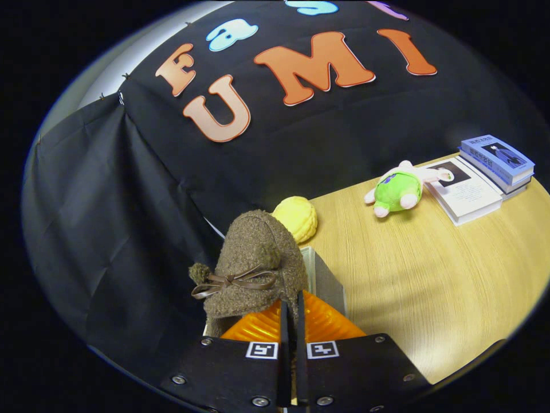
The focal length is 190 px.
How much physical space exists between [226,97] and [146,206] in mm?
637

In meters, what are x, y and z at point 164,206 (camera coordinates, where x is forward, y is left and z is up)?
(0.773, 0.518, 0.007)

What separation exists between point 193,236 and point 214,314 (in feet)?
2.653

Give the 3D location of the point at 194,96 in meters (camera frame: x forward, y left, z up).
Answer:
(0.608, 0.353, 0.530)

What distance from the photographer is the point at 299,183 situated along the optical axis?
75.9cm

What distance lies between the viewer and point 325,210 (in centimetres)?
58.3

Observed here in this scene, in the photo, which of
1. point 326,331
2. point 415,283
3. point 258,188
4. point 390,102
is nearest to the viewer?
point 326,331

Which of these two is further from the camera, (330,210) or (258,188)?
(258,188)

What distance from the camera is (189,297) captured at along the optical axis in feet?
2.390

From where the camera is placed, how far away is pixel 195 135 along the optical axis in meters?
0.728

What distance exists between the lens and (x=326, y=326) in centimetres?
8.1

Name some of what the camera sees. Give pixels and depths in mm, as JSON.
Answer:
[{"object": "brown felt shoe", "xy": [256, 258], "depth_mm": 138}, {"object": "storage box", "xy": [322, 278], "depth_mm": 244}, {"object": "yellow round toy", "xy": [297, 218], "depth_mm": 493}, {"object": "green plush toy", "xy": [397, 192], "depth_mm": 346}]

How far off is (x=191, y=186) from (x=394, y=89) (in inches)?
38.74

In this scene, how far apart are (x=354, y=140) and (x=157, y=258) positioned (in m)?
0.967

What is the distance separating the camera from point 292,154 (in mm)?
688

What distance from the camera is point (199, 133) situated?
2.355 ft

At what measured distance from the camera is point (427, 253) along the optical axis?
0.274 m

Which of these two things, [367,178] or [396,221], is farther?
[367,178]
